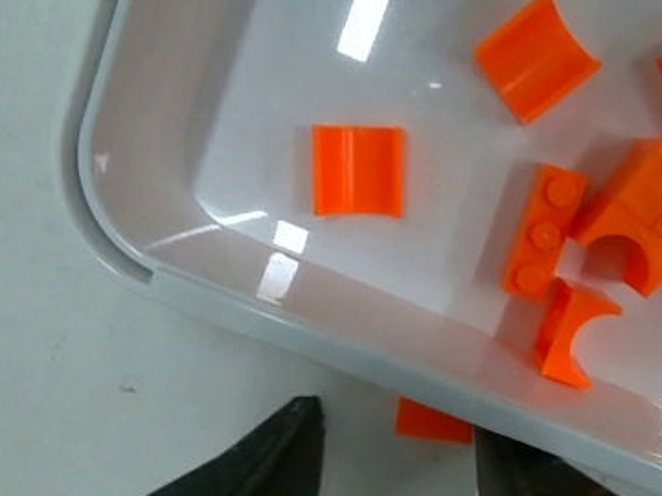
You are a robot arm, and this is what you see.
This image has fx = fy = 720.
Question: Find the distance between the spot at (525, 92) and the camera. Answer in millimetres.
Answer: approximately 127 millimetres

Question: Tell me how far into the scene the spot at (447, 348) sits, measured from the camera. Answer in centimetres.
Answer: approximately 12.2 centimetres

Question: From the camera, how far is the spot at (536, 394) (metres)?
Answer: approximately 0.111 metres

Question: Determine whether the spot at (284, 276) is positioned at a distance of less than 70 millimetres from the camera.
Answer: no

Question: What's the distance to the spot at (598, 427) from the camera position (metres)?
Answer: approximately 0.107 metres

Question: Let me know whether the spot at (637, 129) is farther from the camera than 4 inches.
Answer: yes

